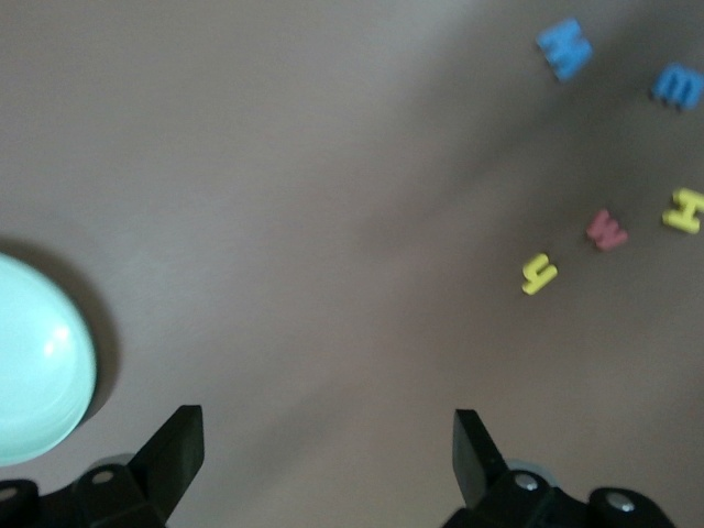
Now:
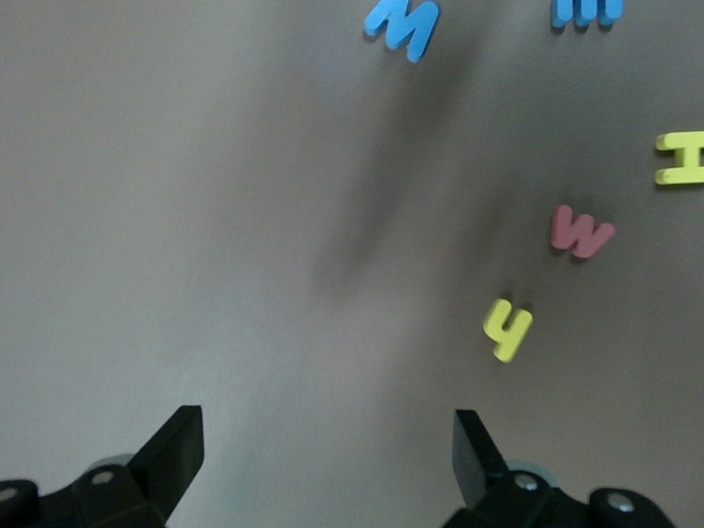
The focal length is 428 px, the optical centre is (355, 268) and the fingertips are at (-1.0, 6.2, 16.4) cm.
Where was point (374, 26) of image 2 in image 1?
[544, 41]
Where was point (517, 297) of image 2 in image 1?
[552, 256]
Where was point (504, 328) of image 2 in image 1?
[537, 272]
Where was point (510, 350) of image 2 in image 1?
[536, 287]
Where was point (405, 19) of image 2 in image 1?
[567, 45]
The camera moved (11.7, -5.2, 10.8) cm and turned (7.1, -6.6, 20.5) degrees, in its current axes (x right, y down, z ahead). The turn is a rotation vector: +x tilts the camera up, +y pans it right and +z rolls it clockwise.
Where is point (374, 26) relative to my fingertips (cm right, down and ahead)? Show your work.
Match in image 1: (544, 41)
Lens distortion: small
Without the rotation = (544, 41) rotated by (-7.1, 6.6, -20.5) degrees = (508, 38)
Disparity in x = 508 - 374 = 134 px
Pixels from centre = 508 - 355 = 153 px
Depth = (focal length * move right - pixels from centre * move ahead) / disparity = (428 * 11.7 - 153 * 10.8) / 134 = (5007.6 - 1652.4) / 134 = 3355.2 / 134 = 25.0 cm
Right of the camera = (x - centre x) * depth / focal length = (374 - 355) * 25.0 / 428 = 1.1 cm
Down from the camera = (y - centre y) * depth / focal length = (26 - 268) * 25.0 / 428 = -14.1 cm
Offset = (right, down, depth) - fingertips = (1.1, -14.1, 25.0) - (-1.0, 6.2, 16.4) = (2.1, -20.3, 8.6) cm
If I closed now, would that point be between the fingertips? no
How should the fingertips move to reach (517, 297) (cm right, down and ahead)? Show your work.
Match in image 1: (552, 256)
Lens distortion: small
Without the rotation = (552, 256) rotated by (-7.1, 6.6, -20.5) degrees = (604, 228)
Disparity in x = 604 - 517 = 87 px
Pixels from centre = 604 - 355 = 249 px
Depth = (focal length * move right - pixels from centre * move ahead) / disparity = (428 * 11.7 - 249 * 10.8) / 87 = (5007.6 - 2689.2) / 87 = 2318.4 / 87 = 26.6 cm
Right of the camera = (x - centre x) * depth / focal length = (517 - 355) * 26.6 / 428 = 10.1 cm
Down from the camera = (y - centre y) * depth / focal length = (297 - 268) * 26.6 / 428 = 1.8 cm
Offset = (right, down, depth) - fingertips = (10.1, 1.8, 26.6) - (-1.0, 6.2, 16.4) = (11.1, -4.4, 10.2) cm
If I closed now, would that point be between the fingertips? no
